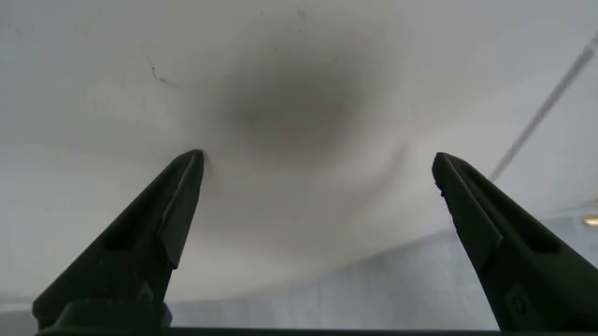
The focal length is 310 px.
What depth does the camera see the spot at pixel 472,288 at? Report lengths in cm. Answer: 57.1 cm
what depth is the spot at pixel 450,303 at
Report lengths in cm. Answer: 57.4 cm
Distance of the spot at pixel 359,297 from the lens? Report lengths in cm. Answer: 63.3 cm
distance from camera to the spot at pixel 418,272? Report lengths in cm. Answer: 61.4 cm
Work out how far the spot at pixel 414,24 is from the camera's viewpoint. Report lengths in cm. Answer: 14.3 cm
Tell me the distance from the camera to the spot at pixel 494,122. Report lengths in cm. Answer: 21.1 cm
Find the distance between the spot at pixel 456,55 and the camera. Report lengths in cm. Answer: 16.0 cm
